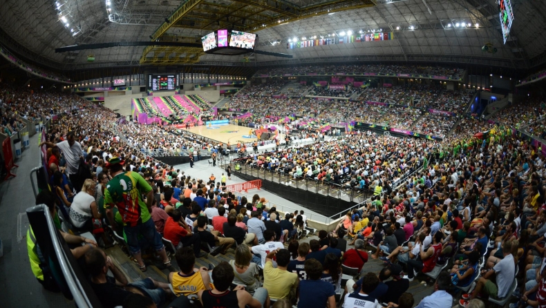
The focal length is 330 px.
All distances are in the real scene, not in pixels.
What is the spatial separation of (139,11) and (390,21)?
3002 cm

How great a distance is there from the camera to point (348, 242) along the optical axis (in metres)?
8.81

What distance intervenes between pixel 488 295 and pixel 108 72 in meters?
60.0

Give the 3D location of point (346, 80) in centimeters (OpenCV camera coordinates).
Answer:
(1258, -1258, 5556)

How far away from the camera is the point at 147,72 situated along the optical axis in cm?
5822

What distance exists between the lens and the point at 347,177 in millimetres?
18109

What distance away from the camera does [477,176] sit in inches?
488

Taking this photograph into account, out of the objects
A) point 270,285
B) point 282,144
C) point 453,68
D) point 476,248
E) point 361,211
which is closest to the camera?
point 270,285

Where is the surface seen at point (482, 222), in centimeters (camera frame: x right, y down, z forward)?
(447, 147, 695)

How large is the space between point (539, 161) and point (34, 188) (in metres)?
15.1

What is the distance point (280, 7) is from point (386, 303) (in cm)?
2539

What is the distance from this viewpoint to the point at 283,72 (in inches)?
2534

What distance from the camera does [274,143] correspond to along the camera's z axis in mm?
32594

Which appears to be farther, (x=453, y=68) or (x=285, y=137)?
(x=453, y=68)

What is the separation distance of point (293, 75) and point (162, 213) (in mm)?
59145

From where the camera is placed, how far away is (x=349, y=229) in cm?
946

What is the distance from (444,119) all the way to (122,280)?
40759 mm

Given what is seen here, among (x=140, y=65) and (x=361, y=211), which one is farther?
(x=140, y=65)

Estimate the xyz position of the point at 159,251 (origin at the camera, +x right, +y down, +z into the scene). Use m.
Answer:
(-1.66, 1.43, 4.75)

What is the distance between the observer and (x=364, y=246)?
821cm

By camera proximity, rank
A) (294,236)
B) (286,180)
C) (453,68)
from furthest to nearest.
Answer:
(453,68) > (286,180) > (294,236)

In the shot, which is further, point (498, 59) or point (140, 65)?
point (140, 65)

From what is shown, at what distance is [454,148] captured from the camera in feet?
66.2
